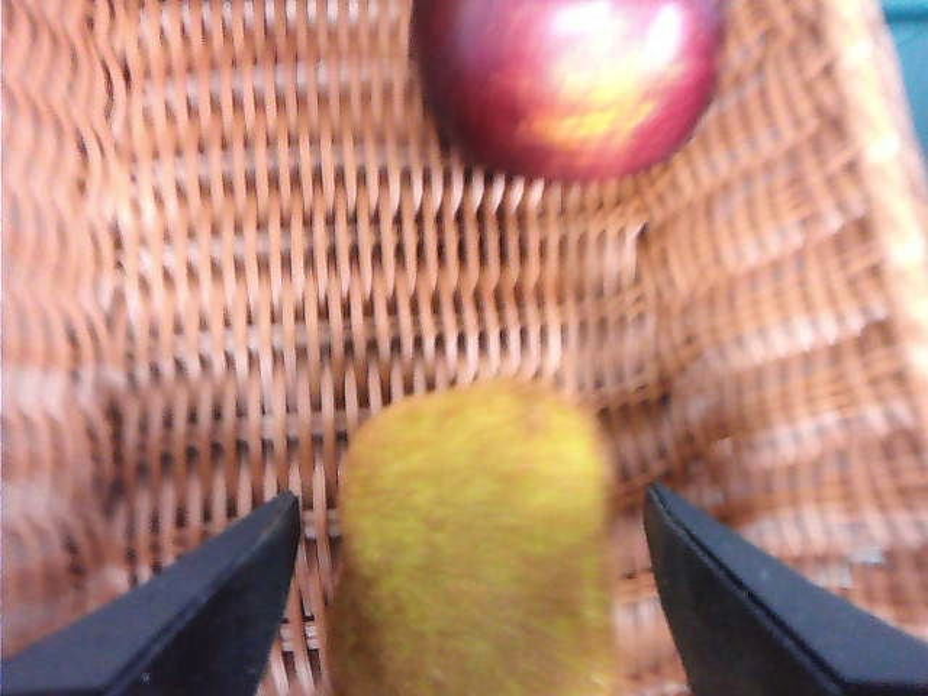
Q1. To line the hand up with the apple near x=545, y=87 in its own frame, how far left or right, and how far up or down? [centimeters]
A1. 1.3 right / 7.4 up

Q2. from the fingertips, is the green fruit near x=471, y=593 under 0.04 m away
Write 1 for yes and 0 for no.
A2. 1

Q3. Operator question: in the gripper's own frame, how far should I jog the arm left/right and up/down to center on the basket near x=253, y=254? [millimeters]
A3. 55 left / 36 up

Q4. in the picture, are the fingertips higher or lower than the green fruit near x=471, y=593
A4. higher

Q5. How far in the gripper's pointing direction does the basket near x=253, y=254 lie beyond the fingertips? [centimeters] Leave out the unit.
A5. 5.4

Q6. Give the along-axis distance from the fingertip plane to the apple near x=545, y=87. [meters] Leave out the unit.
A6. 0.032

